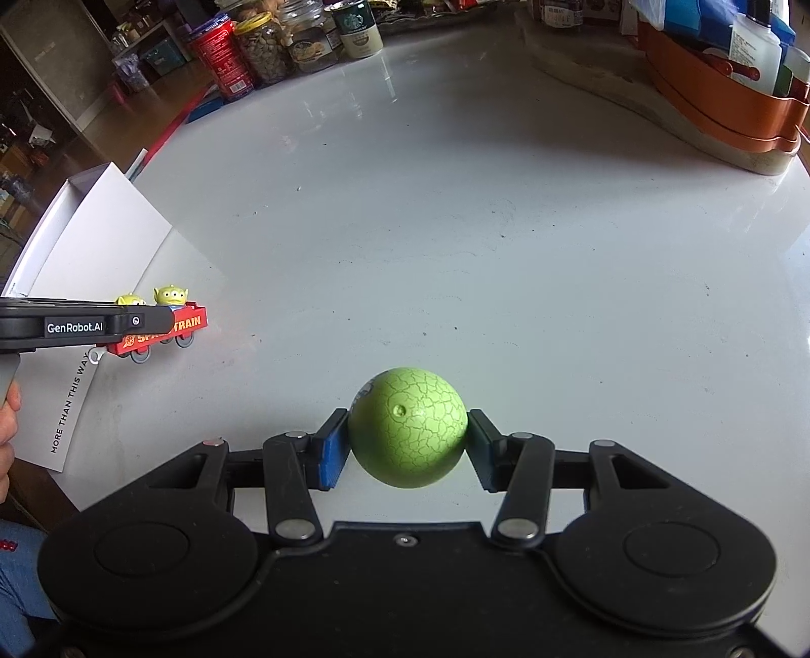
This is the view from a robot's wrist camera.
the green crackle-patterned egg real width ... 0.037 meters.
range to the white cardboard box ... 0.276 meters.
